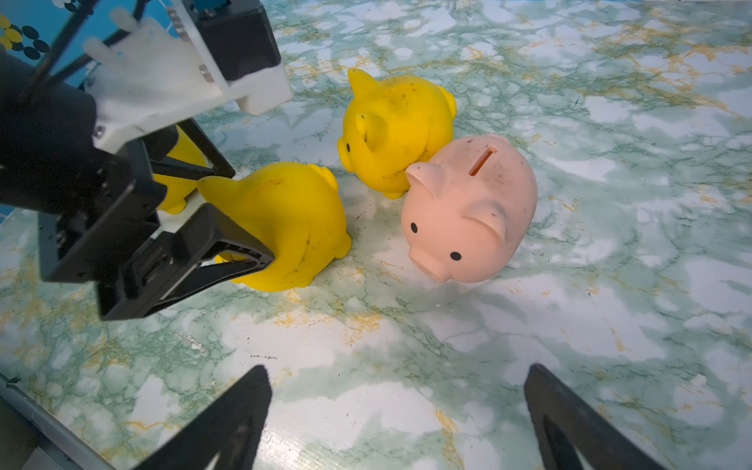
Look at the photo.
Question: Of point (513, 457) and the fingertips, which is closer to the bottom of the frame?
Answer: point (513, 457)

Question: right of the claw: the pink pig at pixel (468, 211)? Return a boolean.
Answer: true

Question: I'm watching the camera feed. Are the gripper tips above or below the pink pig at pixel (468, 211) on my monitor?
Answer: below

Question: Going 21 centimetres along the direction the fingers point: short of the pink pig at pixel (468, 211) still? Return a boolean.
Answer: false

